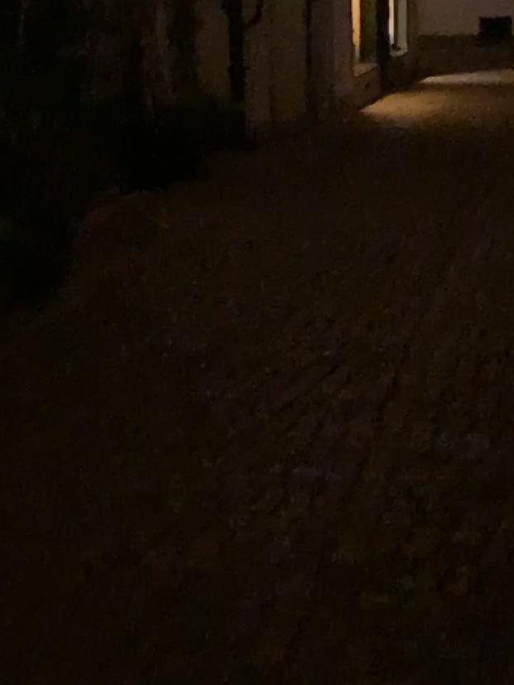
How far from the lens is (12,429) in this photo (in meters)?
4.40

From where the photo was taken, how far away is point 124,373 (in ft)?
16.3

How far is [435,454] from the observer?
13.6ft

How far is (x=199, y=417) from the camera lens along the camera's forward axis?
451 cm

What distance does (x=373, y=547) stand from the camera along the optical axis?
3.49 m

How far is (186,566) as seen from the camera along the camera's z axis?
3.40m

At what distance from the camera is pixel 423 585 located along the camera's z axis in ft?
10.7

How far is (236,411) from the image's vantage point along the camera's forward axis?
457 cm
